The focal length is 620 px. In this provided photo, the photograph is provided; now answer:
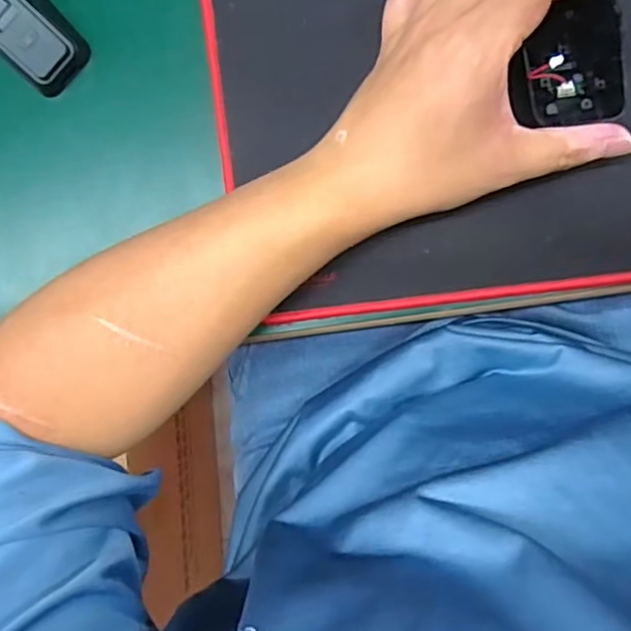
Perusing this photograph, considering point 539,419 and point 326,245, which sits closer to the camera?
point 326,245

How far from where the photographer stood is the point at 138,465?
0.79 metres

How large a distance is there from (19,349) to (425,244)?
221 mm

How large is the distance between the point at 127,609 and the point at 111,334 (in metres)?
0.12

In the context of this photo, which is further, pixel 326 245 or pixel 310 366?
pixel 310 366

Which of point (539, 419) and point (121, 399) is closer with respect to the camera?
point (121, 399)

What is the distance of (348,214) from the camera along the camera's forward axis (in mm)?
300

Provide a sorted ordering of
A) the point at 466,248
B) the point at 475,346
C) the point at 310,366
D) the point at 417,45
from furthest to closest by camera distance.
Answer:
the point at 310,366
the point at 475,346
the point at 466,248
the point at 417,45

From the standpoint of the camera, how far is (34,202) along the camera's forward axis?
1.233 feet

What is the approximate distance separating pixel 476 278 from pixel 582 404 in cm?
10.7

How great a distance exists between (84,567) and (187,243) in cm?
15.5

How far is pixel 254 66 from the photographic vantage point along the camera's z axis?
35.2cm

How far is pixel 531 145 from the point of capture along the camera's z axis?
29.7 centimetres

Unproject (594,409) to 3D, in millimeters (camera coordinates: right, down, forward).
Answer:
(164, 55, 386)

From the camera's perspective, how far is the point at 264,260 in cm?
30.5

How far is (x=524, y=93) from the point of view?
12.02 inches

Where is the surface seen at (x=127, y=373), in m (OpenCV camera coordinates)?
(-0.094, 0.029, 0.306)

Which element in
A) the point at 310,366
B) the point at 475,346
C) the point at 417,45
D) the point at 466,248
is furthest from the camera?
the point at 310,366

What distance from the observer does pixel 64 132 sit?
0.37 metres

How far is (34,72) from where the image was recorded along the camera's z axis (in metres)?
0.34

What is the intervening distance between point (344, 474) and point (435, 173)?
0.647 ft

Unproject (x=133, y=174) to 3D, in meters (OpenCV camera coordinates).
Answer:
(-0.112, -0.087, 0.371)

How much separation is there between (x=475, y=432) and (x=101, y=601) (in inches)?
8.99
